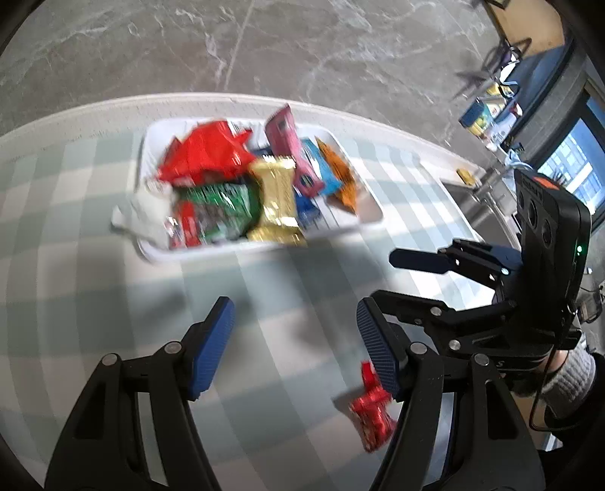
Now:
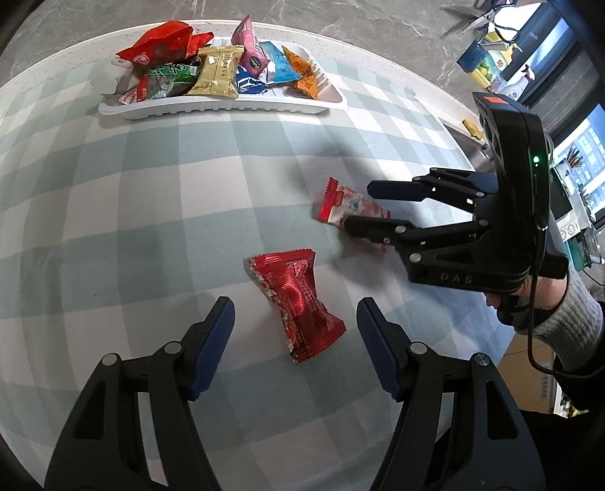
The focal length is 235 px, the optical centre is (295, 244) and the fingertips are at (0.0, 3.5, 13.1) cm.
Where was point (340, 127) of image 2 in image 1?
[378, 239]
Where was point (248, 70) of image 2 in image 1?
[300, 190]
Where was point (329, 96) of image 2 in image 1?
[369, 207]
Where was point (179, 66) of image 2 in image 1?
[229, 190]
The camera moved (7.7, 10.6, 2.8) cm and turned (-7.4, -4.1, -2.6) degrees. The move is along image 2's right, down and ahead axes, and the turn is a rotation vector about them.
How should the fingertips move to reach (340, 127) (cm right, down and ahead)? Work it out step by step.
Match in image 1: (378, 239)
Lens distortion: too large to triangulate
Depth by eye ≈ 26.3 cm
Right of the camera ≈ 5.7 cm
Down from the camera ≈ -14.7 cm
From the fingertips = (right, down, depth) − fingertips = (5.7, -14.7, 26.3) − (0.0, 3.5, 13.1) = (5.7, -18.2, 13.2) cm
Between the fingers? no
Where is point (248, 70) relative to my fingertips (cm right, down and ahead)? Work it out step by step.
Match in image 1: (300, 190)
Lens distortion: too large to triangulate
Depth by eye ≈ 20.4 cm
Right of the camera ≈ -5.1 cm
Down from the camera ≈ -19.4 cm
From the fingertips = (right, down, depth) − fingertips = (-5.1, -19.4, 20.4) − (0.0, 3.5, 13.1) = (-5.1, -22.9, 7.3) cm
Between the fingers? no
